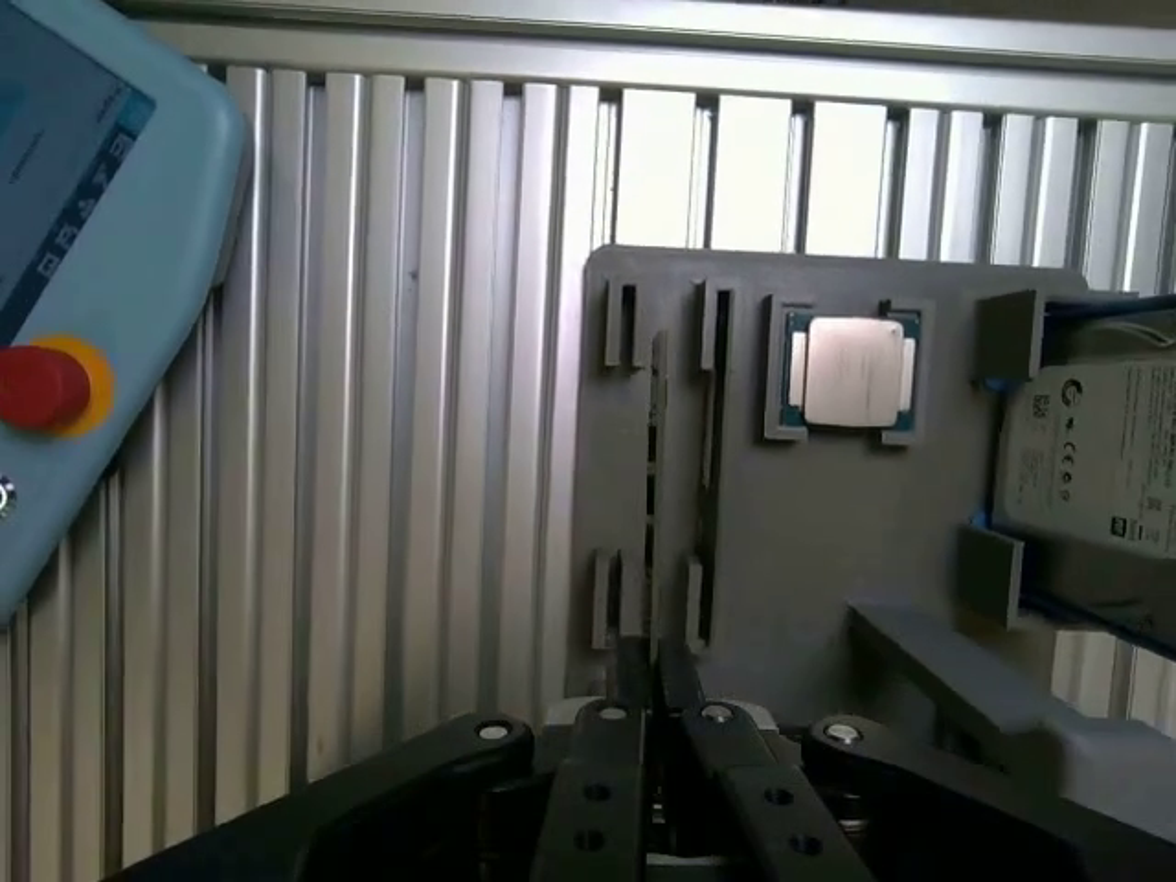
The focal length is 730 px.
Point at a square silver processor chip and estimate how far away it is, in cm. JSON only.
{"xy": [851, 357], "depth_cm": 28.0}
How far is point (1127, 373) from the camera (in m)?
0.226
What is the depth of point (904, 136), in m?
0.299
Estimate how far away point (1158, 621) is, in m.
0.212
